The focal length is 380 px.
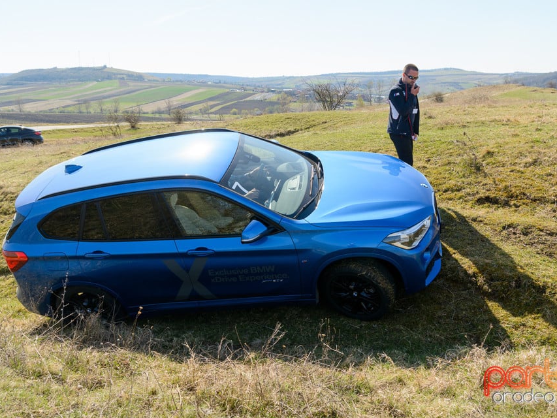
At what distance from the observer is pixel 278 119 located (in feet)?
76.1

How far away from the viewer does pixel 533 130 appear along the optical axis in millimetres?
8823

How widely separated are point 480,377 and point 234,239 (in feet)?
7.64

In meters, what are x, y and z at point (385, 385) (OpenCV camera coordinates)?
(0.82, 1.34, 2.87)

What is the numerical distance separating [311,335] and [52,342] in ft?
8.37

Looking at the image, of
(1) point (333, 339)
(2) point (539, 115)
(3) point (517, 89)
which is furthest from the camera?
(3) point (517, 89)

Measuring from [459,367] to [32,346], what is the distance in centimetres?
376

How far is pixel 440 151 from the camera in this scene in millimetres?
8427

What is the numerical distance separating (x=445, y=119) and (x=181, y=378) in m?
12.4

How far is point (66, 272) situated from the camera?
12.9 feet

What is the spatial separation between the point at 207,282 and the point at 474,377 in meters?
2.47

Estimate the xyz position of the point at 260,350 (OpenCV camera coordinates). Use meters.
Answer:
(-0.18, 1.38, 3.69)

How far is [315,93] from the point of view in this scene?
5553 cm

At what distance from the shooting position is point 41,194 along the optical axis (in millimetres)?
4061

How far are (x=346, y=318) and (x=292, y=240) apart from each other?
111cm

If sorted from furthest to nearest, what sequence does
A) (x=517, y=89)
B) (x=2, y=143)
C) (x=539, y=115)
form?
(x=517, y=89) > (x=2, y=143) > (x=539, y=115)

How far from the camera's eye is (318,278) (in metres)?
3.75

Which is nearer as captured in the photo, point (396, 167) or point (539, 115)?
point (396, 167)

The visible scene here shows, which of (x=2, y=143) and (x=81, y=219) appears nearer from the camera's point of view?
(x=81, y=219)

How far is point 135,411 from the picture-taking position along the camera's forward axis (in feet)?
8.22

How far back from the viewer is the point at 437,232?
3969mm

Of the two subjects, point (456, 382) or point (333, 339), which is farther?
point (333, 339)

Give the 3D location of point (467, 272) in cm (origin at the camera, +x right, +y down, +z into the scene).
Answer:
(220, 74, 439)
